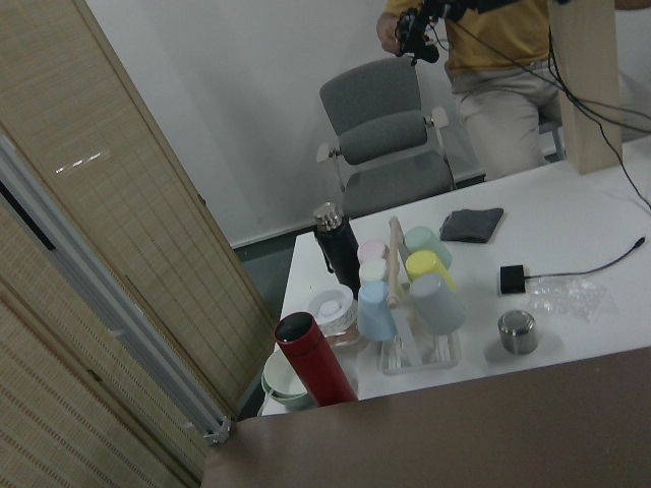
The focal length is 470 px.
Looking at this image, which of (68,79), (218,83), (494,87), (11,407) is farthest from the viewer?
(218,83)

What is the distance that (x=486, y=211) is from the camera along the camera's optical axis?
1.089 metres

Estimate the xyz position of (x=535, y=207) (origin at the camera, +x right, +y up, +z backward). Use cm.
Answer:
(47.0, 8.7, -106.1)

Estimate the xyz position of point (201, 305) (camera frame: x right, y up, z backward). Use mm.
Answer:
(-436, -206, -1664)

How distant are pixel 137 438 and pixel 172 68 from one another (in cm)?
178.2

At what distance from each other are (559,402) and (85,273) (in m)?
0.573

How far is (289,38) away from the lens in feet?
7.247

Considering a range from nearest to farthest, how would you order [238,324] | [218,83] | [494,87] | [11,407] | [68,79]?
[11,407], [68,79], [494,87], [238,324], [218,83]

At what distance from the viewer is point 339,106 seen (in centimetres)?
219.1

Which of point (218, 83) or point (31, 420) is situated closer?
point (31, 420)

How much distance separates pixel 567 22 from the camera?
932 mm

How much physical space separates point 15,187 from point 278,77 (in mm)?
1993

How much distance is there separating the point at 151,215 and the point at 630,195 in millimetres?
1308

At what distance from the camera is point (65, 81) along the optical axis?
1.297 meters

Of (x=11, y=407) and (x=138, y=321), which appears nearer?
(x=138, y=321)

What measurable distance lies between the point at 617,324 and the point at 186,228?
1.328m

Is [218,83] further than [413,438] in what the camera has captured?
Yes

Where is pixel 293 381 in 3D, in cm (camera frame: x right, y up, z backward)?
(-5.7, -23.8, -83.3)

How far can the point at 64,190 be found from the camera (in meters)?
1.251

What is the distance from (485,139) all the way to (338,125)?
100.6cm

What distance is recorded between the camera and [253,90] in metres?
2.364

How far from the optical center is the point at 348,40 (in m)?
2.198

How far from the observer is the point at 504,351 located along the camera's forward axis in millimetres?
780
